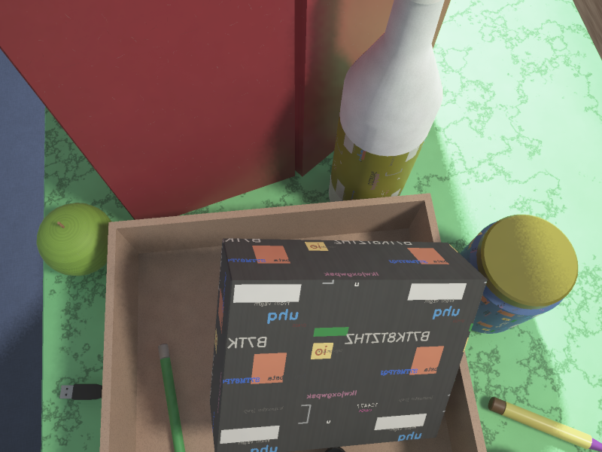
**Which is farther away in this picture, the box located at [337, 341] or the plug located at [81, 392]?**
plug

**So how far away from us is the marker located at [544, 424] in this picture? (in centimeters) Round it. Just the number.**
46

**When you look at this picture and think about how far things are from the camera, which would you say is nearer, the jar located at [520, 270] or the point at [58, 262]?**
jar located at [520, 270]

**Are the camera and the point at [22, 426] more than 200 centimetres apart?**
no

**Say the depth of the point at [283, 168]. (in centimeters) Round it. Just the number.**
54

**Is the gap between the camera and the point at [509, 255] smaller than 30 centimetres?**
no

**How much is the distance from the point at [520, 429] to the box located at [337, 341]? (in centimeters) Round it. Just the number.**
24

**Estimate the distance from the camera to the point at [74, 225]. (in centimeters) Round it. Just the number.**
47

